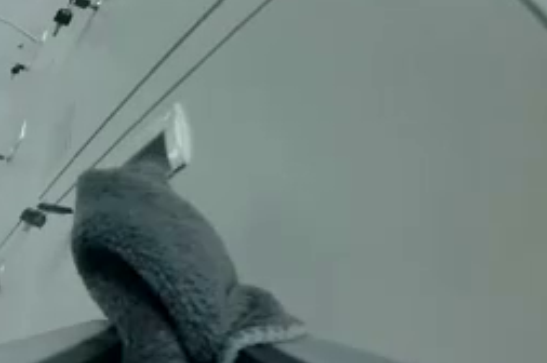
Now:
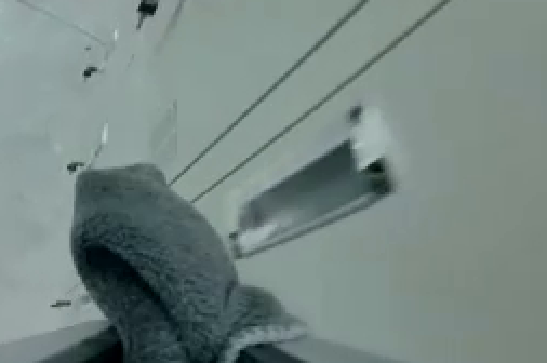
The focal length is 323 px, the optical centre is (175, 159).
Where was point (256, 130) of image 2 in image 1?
[118, 125]
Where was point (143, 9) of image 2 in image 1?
[59, 19]
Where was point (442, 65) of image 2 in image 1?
[218, 79]
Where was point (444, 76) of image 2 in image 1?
[217, 86]
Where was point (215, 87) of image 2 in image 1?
[101, 91]
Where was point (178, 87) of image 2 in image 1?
[79, 89]
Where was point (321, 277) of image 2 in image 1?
hidden
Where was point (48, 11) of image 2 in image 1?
out of view
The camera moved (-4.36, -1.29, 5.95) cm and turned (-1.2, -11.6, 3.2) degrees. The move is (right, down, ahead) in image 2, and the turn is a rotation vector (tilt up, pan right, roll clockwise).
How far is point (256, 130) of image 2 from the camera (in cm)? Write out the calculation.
In image 1: (118, 125)
Lens distortion: small
Without the rotation = (118, 125) rotated by (1.2, 11.6, -3.2) degrees = (182, 120)
Shift in x = 182 − 256 = -74 px
Pixels from centre = 182 − 175 = 7 px
Depth = (focal length × move right − pixels from centre × move ahead) / shift = (323 × (-4.36) − 7 × 5.95) / (-74) = (-1408.28 − 41.65) / (-74) = -1449.93 / (-74) = 19.6 cm
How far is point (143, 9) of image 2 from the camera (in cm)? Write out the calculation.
In image 1: (59, 19)
Lens distortion: too large to triangulate
Depth ≈ 38.2 cm
